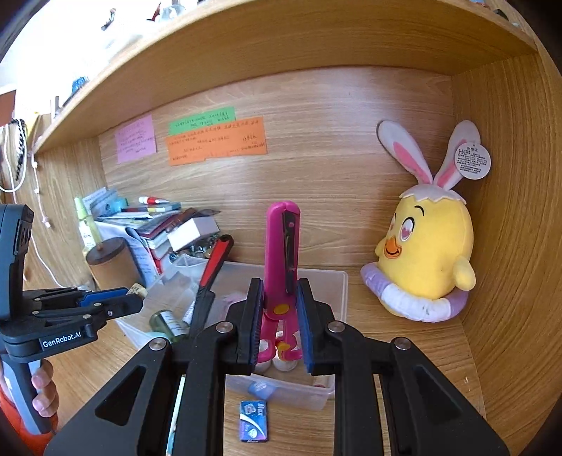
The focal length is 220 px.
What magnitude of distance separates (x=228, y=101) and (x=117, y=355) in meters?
0.449

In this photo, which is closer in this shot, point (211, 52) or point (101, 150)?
point (211, 52)

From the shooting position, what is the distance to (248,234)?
0.419 m

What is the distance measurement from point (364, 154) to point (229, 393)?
1.236 feet

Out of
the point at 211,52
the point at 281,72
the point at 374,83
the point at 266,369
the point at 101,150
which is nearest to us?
the point at 211,52

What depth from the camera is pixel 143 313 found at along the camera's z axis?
23.7cm

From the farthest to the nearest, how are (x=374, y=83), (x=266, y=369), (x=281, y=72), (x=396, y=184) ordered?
(x=396, y=184) > (x=281, y=72) > (x=374, y=83) > (x=266, y=369)

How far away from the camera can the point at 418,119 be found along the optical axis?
258mm

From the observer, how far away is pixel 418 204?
0.733 ft

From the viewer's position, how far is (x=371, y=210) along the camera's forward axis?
13.59 inches

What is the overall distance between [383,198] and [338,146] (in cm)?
11.4

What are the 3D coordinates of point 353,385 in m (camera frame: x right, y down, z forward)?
(0.021, 0.045, 0.048)

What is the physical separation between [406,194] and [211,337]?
27.0 centimetres

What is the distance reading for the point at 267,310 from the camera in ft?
0.363

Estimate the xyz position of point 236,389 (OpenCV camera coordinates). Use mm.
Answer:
(-49, 178, 188)

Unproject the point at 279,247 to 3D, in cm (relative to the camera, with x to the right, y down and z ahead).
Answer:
(-0.1, 1.0, 10.6)

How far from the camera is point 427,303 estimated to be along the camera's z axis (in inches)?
7.38

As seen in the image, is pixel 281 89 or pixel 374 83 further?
pixel 281 89

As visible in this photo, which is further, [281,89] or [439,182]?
[281,89]

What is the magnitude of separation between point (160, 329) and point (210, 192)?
0.266 m

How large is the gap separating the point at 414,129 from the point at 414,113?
1.04 inches

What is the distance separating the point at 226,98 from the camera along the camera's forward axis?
0.314 metres

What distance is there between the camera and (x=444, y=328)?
221mm
